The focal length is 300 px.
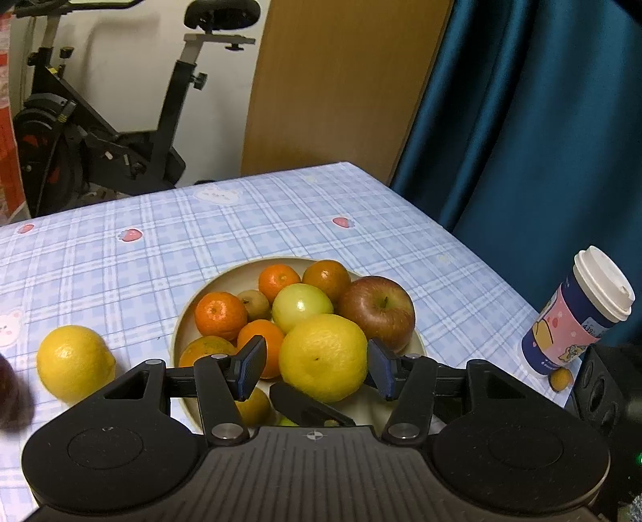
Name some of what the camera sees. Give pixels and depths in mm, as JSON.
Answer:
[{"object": "big yellow citrus", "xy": [323, 357], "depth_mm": 141}, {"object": "tiny orange fruit", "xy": [561, 378], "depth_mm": 239}, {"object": "green fruit", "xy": [301, 307], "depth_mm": 210}, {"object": "loose lemon", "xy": [74, 363], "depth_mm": 131}, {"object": "exercise bike", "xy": [120, 141], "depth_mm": 628}, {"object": "beige bowl", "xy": [225, 277], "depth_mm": 243}]

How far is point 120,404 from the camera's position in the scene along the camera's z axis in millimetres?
62

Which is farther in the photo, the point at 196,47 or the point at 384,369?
the point at 196,47

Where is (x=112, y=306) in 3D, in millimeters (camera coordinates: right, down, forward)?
(-183, 32, 220)

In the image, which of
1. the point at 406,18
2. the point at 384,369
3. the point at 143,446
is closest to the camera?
the point at 143,446

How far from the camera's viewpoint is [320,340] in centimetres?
14.5

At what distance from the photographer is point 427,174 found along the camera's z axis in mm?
585

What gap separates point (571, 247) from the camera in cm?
32.4

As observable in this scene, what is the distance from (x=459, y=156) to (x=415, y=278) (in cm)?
32.5

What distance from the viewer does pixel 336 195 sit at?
1.481ft

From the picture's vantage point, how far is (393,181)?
619 millimetres

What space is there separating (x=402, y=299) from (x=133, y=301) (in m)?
0.23

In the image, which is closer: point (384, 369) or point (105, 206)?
point (384, 369)

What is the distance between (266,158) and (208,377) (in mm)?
540

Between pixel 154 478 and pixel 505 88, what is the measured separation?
1.959 feet

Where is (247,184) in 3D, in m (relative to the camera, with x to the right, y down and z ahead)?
(-0.103, -0.125, 0.422)

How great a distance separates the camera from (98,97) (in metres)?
0.83

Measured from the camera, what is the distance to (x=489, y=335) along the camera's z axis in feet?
0.97
